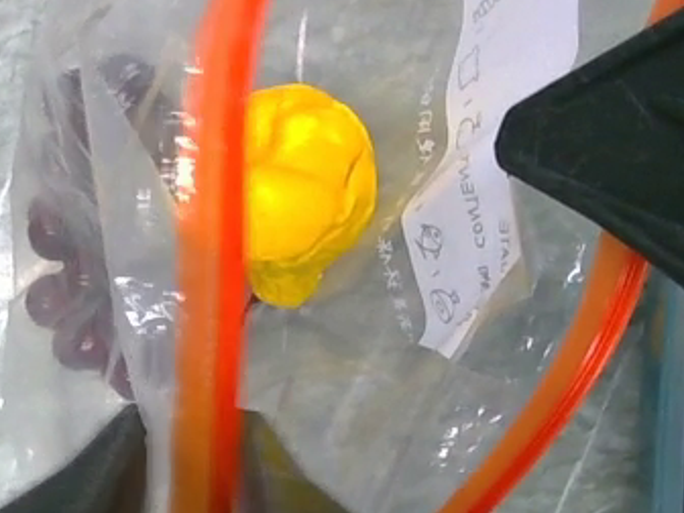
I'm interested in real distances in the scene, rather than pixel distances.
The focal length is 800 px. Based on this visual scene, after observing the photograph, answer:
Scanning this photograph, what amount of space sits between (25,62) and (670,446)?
31.2cm

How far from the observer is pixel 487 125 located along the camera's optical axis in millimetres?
193

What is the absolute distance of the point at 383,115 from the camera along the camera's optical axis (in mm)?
377

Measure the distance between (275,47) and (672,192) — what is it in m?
0.259

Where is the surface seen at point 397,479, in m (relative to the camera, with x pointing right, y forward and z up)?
(0.025, 0.354, -0.099)

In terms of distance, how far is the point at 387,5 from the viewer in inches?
15.14

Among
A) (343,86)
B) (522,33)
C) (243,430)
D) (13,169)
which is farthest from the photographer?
(343,86)

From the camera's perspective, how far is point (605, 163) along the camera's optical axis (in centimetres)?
15.6

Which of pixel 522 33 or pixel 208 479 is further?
pixel 522 33

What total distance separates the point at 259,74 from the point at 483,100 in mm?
196

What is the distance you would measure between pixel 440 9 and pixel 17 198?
213mm

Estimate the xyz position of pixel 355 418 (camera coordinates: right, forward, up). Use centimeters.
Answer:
(0.5, 35.6, -7.2)

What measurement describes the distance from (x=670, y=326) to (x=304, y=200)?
143 millimetres

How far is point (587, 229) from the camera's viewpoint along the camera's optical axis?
0.379 metres

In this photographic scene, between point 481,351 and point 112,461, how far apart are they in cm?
27.6

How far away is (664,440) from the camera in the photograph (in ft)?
0.977

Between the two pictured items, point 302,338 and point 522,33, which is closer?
point 522,33

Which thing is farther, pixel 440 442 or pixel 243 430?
pixel 440 442

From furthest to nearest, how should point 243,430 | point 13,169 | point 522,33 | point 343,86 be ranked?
point 343,86
point 13,169
point 522,33
point 243,430

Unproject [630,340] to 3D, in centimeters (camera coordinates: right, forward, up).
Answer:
(12.8, 37.7, -3.9)

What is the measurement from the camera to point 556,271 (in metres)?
0.376

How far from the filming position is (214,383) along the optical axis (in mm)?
132

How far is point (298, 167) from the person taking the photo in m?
0.257
